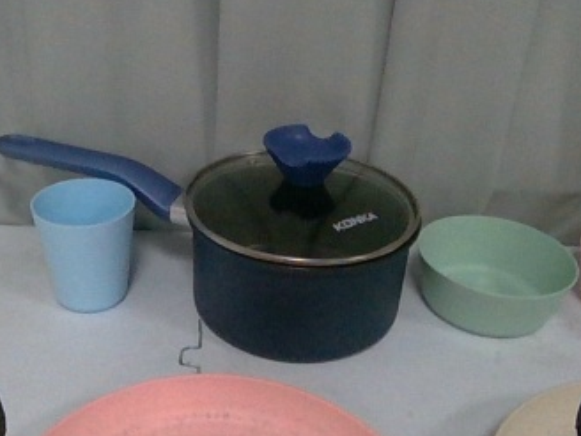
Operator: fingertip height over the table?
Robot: about 26.9 centimeters
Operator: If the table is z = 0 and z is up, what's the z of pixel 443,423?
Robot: about 0.0 centimeters
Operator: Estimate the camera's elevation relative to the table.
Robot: about 34.1 centimeters
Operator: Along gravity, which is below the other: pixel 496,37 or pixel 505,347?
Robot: pixel 505,347
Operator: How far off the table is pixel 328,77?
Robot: about 16.1 centimeters
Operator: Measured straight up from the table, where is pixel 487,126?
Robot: about 12.6 centimeters
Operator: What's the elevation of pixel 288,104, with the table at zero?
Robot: about 13.8 centimeters
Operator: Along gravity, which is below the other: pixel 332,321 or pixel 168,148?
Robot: pixel 332,321
